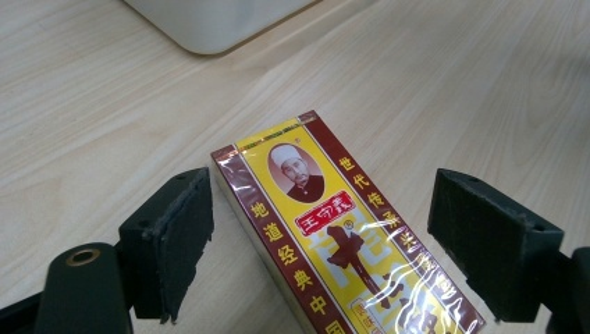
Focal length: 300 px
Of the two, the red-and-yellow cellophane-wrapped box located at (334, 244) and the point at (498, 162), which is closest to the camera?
red-and-yellow cellophane-wrapped box located at (334, 244)
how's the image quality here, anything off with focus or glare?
A bit soft, with some glare on the shiny wrap
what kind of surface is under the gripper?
A light wood-grain tabletop
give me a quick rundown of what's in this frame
A yellow and dark red box in shiny clear wrap, with Chinese text and an oval portrait of a man in a white cap, lies on a light wood-grain surface. Two black gripper fingers are open on either side of it. The lower part of a whitish object with a rounded corner shows at the top edge.
